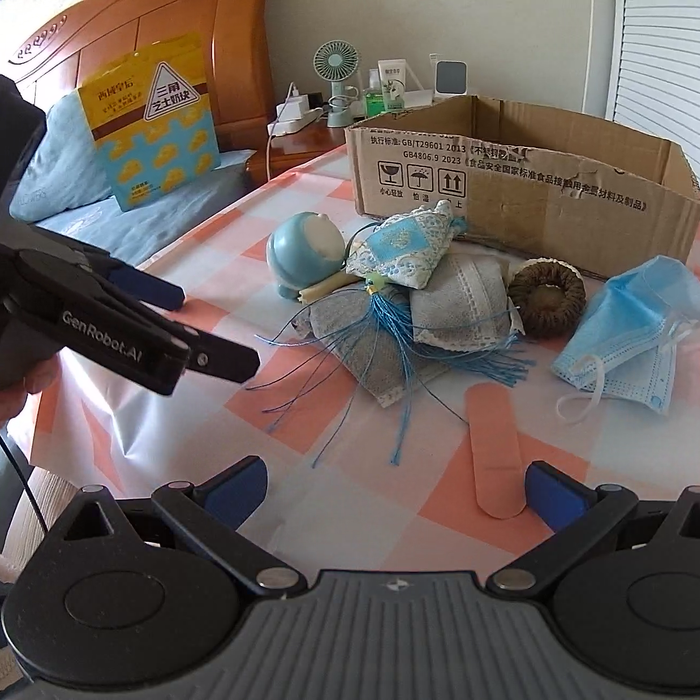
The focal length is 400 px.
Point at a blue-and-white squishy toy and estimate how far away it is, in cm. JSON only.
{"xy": [301, 249], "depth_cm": 20.9}
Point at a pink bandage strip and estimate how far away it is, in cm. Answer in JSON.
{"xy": [491, 451], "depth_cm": 16.1}
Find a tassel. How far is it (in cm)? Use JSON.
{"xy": [391, 316], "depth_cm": 19.1}
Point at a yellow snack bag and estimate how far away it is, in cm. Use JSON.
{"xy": [152, 112], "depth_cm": 51.8}
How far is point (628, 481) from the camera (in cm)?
14.5
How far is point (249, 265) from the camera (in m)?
0.277
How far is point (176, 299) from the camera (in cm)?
24.0
